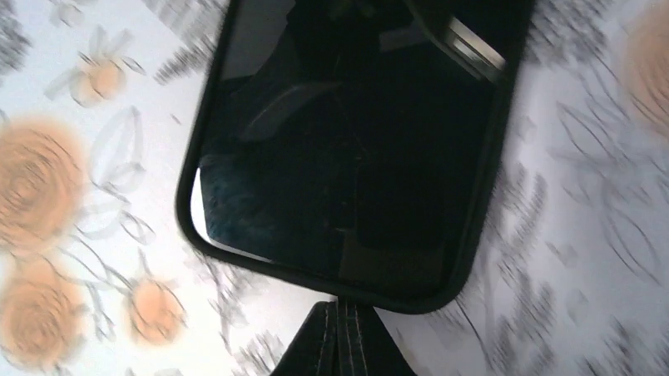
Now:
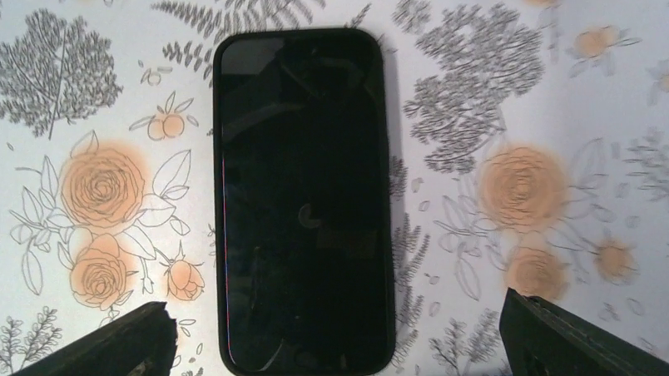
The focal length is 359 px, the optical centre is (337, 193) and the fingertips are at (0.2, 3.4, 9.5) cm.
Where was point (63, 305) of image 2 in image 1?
out of view
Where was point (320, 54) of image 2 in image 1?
out of view
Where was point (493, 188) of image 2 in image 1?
[649, 72]
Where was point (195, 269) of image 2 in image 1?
[166, 289]
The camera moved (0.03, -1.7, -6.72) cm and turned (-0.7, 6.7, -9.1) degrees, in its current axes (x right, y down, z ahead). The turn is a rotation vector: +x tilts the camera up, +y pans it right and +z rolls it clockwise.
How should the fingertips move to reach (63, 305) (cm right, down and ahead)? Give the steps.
In image 1: out of view, so can't triangulate
Depth by eye ≈ 16.4 cm
Right of the camera ≈ -12.7 cm
Down from the camera ≈ 5.2 cm
From the fingertips = (right, down, depth) − fingertips = (-12.7, 5.2, 16.4) − (0.2, 3.4, 9.5) = (-12.9, 1.8, 6.9) cm
If I closed now, would that point be between the fingertips? no
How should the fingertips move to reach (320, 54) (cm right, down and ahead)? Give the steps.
In image 1: out of view, so can't triangulate
Depth by eye ≈ 16.1 cm
Right of the camera = (x − centre x) × depth ÷ focal length = (320 − 337) × 16.1 ÷ 359 = -0.8 cm
Down from the camera = (y − centre y) × depth ÷ focal length = (54 − 193) × 16.1 ÷ 359 = -6.2 cm
From the fingertips = (right, down, depth) − fingertips = (-0.8, -6.2, 16.1) − (0.2, 3.4, 9.5) = (-1.0, -9.6, 6.6) cm
If I closed now, would that point be between the fingertips? no
